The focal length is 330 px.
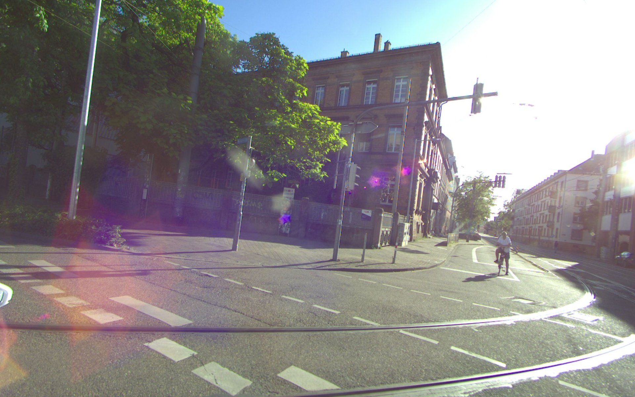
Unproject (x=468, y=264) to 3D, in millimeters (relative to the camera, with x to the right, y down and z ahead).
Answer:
(7919, 3318, 16985)

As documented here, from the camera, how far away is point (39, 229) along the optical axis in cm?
843

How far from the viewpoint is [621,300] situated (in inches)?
409

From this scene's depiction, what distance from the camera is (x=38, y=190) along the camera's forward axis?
19.7 meters

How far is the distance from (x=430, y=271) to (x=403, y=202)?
15.0 m

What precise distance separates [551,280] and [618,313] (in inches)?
233

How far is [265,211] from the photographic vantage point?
1528 centimetres

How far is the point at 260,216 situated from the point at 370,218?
5382 mm

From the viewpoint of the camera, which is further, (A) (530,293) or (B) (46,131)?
(B) (46,131)

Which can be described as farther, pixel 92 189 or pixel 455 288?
pixel 92 189

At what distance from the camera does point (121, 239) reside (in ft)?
28.4

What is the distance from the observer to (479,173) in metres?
58.6

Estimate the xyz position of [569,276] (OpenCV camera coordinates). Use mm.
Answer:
(12718, 3777, 16351)

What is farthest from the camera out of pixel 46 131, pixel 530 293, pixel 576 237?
pixel 576 237

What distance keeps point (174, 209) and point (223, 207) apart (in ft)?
6.72

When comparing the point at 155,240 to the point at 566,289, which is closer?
the point at 155,240

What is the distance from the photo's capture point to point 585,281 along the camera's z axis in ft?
48.3

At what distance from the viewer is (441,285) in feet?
30.0

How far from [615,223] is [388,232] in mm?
36930

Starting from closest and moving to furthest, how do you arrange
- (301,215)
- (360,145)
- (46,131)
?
1. (46,131)
2. (301,215)
3. (360,145)

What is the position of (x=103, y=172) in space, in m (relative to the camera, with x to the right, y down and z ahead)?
(-10.62, -1.26, 16.34)

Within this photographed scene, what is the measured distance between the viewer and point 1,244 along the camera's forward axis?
23.7ft

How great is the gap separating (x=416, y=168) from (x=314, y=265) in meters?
19.1
